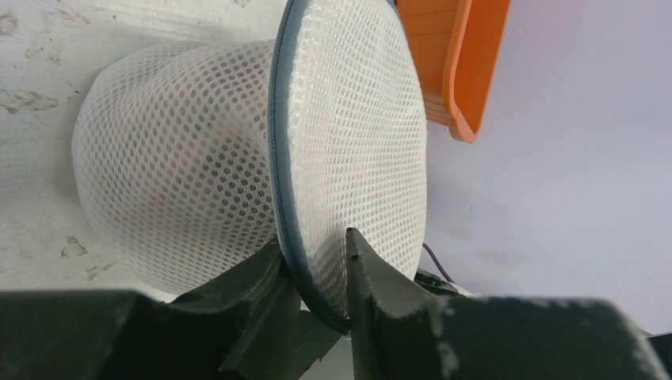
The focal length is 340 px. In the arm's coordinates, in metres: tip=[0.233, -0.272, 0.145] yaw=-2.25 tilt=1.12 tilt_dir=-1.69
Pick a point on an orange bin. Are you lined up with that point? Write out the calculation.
Orange bin: at (453, 27)
Going straight down, the gripper lands at: (139, 180)
Gap right in the picture ≈ 0.316 m
Gap up in the picture ≈ 0.102 m
Picture right, in the arm's axes = (cos(yaw), sin(yaw)) = (cos(-2.25), sin(-2.25)) = (-0.628, -0.778)
Picture up, in the arm's axes = (-sin(yaw), cos(yaw)) = (0.778, -0.628)
Move = gap right * picture right + gap up * picture up = 0.316 * (-0.628, -0.778) + 0.102 * (0.778, -0.628) = (-0.119, -0.310) m
New position = tip + move = (0.233, -0.272) + (-0.119, -0.310) = (0.114, -0.582) m
Length of the move = sqrt((-0.119)^2 + (-0.310)^2) = 0.332 m
Lined up (within 0.02 m)? 0.332 >= 0.02, so no
